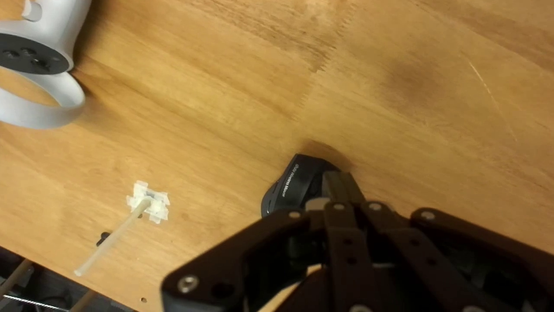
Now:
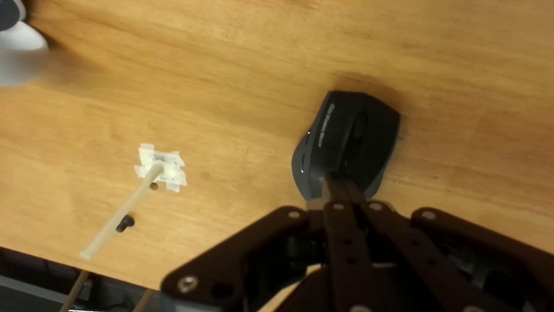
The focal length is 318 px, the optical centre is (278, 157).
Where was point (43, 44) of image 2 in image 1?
[81, 95]
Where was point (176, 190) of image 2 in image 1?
[157, 222]
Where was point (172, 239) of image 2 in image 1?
[142, 260]
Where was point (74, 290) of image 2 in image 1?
[14, 275]
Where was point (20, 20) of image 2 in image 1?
[66, 70]
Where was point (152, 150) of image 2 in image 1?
[145, 187]
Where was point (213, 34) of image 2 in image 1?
[217, 118]
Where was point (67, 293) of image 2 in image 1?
[7, 277]
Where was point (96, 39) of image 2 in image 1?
[123, 97]
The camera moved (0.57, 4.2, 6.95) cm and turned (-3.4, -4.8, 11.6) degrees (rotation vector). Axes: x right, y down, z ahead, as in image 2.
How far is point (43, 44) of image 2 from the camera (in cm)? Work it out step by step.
In image 1: (81, 95)
Lens distortion: small
With the camera's turn undone = (81, 95) rotated by (3.4, 4.8, -11.6) degrees = (105, 116)
Disparity in y = 116 - 44 = 72 px
Pixels from centre = 116 - 157 = -41 px
Depth = (focal length * move down - pixels from centre * move ahead) / disparity = (318 * 4.2 - (-41) * 6.95) / 72 = (1335.6 - (-284.95)) / 72 = 1620.55 / 72 = 22.5 cm
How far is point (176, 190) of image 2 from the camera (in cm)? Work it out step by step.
In image 1: (157, 222)
Lens distortion: small
With the camera's turn undone = (157, 222) rotated by (3.4, 4.8, -11.6) degrees = (201, 221)
Disparity in y = 221 - 190 = 31 px
Pixels from centre = 221 - 157 = 64 px
Depth = (focal length * move down - pixels from centre * move ahead) / disparity = (318 * 4.2 - 64 * 6.95) / 31 = (1335.6 - 444.8) / 31 = 890.8 / 31 = 28.7 cm
